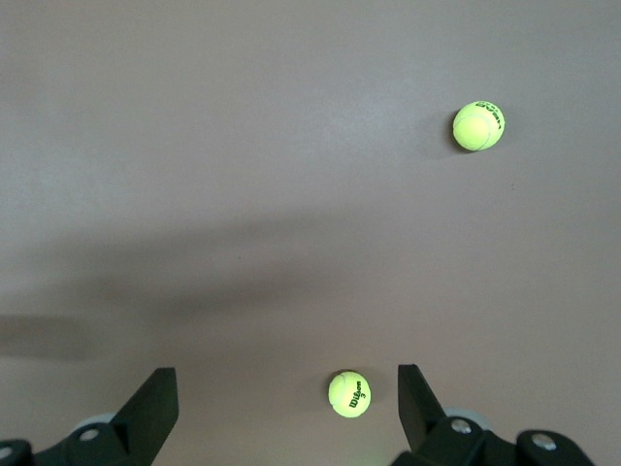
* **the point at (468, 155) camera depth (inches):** 22.2
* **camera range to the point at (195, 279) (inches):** 24.0
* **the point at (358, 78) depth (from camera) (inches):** 21.6
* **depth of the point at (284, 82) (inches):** 21.7
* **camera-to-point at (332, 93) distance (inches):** 21.8
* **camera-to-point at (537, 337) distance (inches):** 24.2
